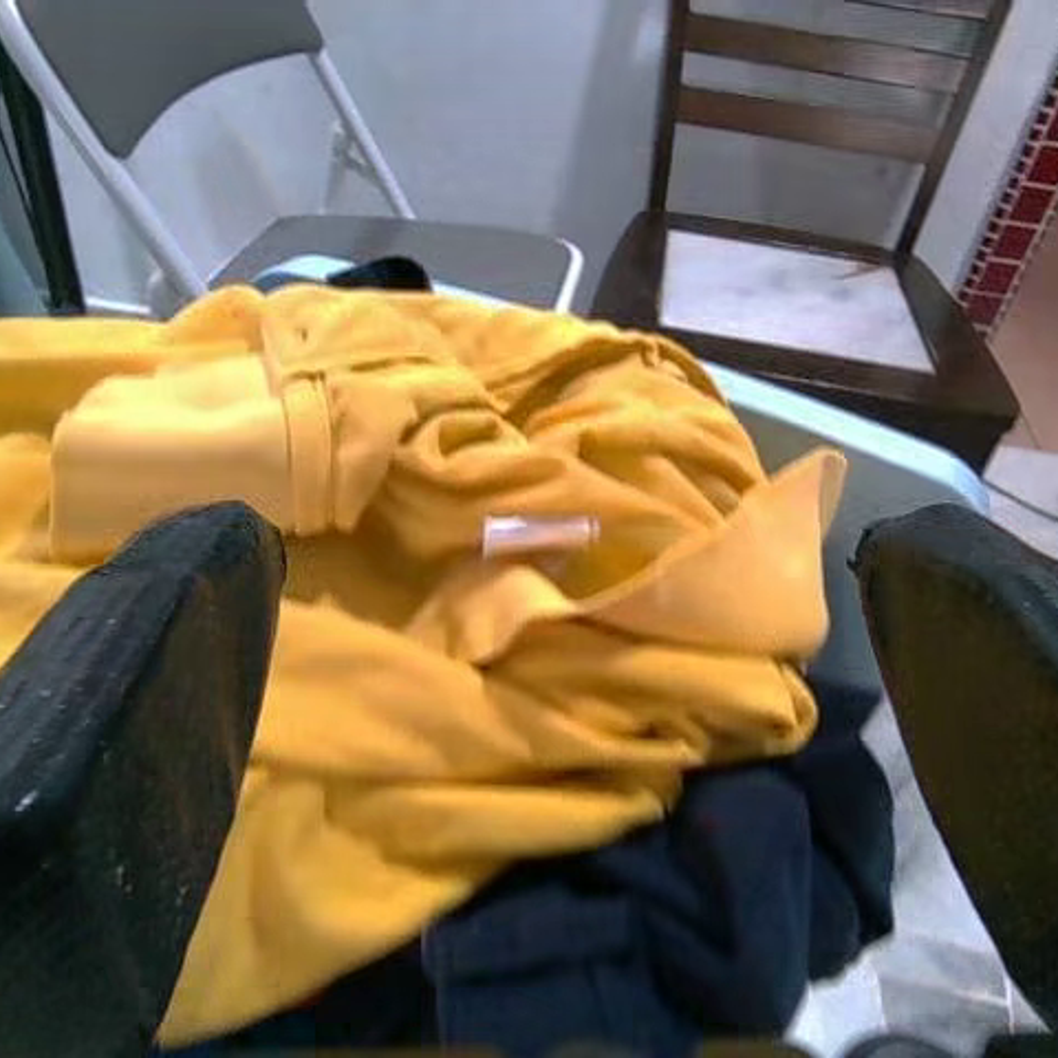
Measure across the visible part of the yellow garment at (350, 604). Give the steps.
Real size ≈ 18.9 cm
Endpoints: (350, 294), (350, 968)
Apparent size = 968 - 294 = 674 px
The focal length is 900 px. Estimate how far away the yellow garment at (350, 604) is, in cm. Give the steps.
Depth = focal length × real size / apparent size = 900 × 18.9 / 674 = 25.2 cm
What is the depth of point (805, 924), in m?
0.218
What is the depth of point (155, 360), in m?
0.274
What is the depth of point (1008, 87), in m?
1.078
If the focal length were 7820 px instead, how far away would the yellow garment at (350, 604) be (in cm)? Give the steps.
Depth = focal length × real size / apparent size = 7820 × 18.9 / 674 = 219.3 cm
